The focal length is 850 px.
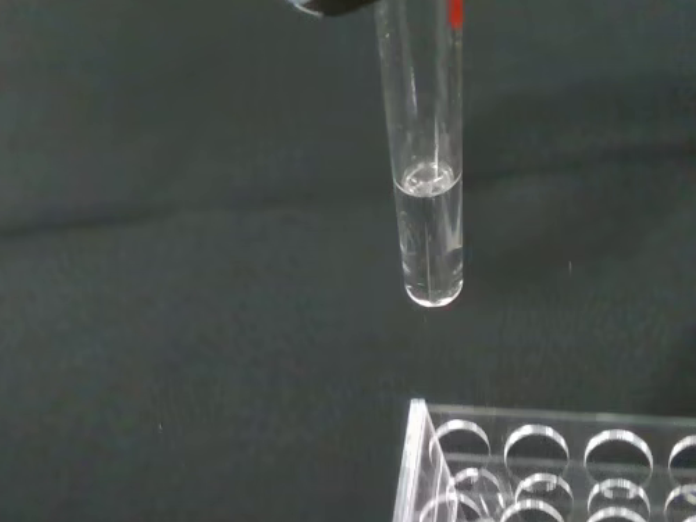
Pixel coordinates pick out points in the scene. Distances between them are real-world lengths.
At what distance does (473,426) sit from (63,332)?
236 mm

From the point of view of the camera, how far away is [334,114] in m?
0.504

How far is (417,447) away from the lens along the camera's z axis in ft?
0.890

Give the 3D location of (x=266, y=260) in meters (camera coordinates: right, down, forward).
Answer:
(-0.043, 0.000, 0.444)

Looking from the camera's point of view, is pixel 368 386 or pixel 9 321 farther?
pixel 9 321

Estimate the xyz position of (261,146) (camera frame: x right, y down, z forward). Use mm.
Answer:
(-51, -68, 502)

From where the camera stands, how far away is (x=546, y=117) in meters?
0.460

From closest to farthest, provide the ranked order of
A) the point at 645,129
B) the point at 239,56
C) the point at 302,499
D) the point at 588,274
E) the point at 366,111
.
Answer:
the point at 302,499 → the point at 588,274 → the point at 645,129 → the point at 366,111 → the point at 239,56

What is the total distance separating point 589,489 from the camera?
32.3cm

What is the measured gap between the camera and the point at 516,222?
420 mm

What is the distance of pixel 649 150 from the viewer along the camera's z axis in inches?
16.85

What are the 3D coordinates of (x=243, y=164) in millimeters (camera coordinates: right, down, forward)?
(-61, -57, 495)

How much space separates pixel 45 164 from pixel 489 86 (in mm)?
282

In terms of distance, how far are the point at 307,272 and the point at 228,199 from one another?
79mm

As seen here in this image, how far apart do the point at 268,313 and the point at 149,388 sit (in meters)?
0.068

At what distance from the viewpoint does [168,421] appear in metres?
0.395

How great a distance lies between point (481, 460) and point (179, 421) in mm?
143

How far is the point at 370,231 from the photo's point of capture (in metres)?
0.439

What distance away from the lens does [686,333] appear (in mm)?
361

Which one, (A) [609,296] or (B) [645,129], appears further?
(B) [645,129]

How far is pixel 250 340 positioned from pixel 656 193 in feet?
0.677

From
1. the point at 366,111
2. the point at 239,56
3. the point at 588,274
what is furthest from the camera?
the point at 239,56

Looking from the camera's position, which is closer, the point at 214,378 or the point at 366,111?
the point at 214,378
